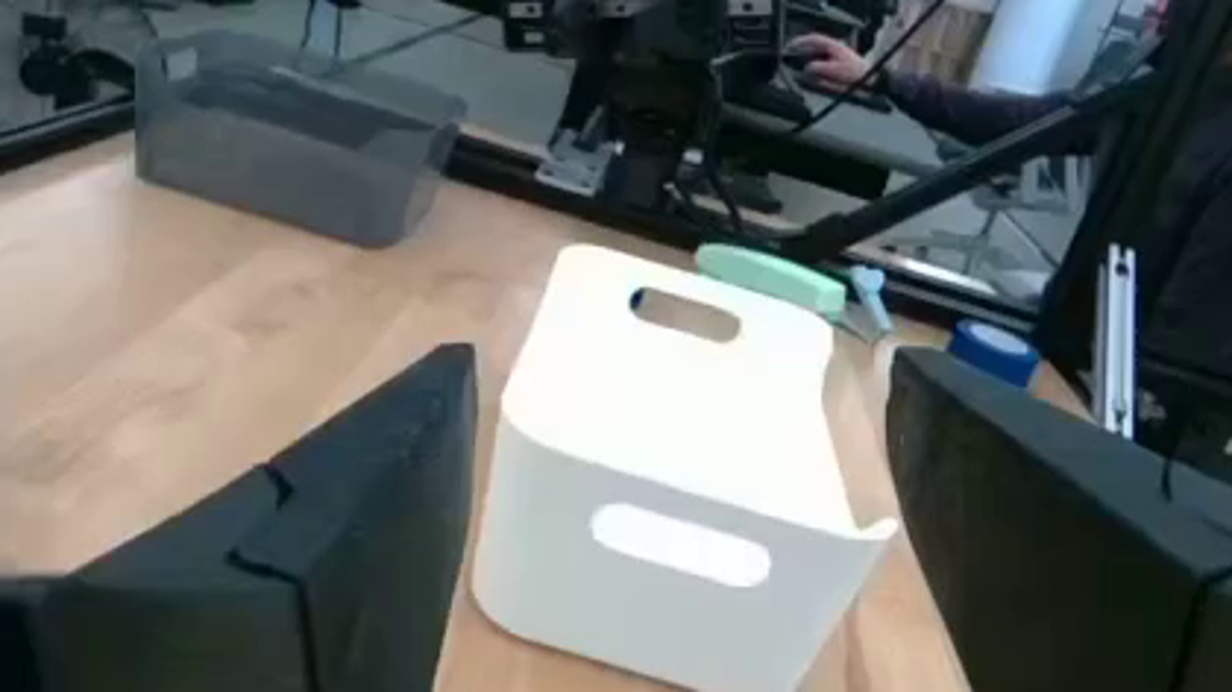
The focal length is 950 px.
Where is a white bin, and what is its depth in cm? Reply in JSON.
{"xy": [676, 549], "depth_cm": 31.7}
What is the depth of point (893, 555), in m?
0.446
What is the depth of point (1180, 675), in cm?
6.1
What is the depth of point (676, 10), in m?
0.570
